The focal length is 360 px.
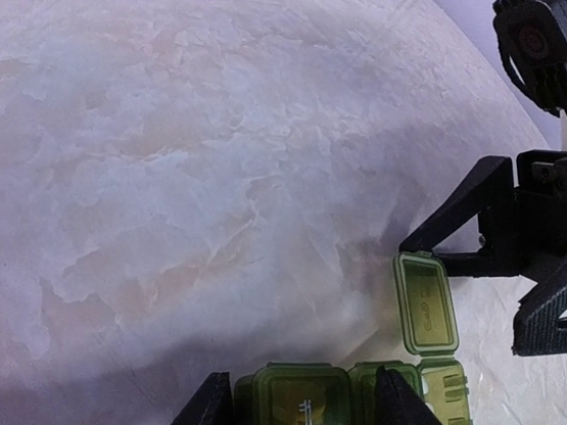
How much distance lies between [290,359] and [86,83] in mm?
131

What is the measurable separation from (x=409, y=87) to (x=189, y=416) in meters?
0.270

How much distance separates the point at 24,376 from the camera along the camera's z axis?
0.241 feet

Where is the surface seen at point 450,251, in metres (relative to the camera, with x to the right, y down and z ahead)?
(0.093, 0.022, 0.187)

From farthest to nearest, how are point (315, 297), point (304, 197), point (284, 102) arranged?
point (284, 102) > point (304, 197) > point (315, 297)

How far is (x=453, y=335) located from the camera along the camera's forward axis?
0.409ft

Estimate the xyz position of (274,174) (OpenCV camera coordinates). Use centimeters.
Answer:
(-0.4, -1.6, 15.1)

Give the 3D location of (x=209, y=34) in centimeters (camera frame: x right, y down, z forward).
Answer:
(-4.1, -9.6, 17.7)

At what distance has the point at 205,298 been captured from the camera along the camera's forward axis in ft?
0.366

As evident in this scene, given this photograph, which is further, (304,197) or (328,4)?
(328,4)

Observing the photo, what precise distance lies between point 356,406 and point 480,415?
0.336ft

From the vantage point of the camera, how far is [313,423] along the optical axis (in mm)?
82

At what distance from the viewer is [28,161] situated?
101 millimetres

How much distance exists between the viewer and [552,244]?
0.469 ft

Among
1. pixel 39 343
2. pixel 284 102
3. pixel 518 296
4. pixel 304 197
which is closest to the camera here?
pixel 39 343

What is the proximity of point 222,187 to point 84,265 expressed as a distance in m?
0.059

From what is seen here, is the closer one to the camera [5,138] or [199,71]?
[5,138]

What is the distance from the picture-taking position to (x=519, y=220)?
16.1 centimetres

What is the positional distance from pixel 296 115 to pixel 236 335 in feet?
0.365

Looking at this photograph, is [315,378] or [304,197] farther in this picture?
[304,197]

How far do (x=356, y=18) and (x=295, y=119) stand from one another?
17.8cm

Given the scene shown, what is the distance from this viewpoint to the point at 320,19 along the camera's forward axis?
248mm

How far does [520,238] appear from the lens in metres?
0.162
